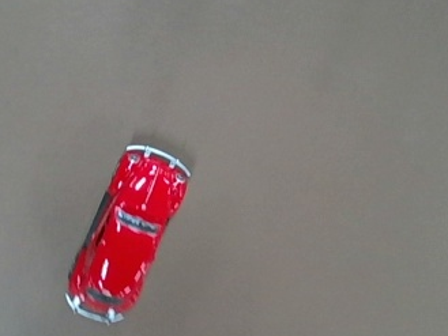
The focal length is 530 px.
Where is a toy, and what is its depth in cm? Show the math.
Pixel: (128, 234)
Edges: (90, 318), (164, 151)
Apparent span = sqrt((164 - 90)**2 + (318 - 151)**2) = 183 px
Actual span ~ 12.0 cm
Depth = focal length * actual span / apparent span = 530 * 12.0 / 183 = 34.8 cm
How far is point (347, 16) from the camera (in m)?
0.329
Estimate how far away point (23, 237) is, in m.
0.337
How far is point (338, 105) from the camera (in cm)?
34.3
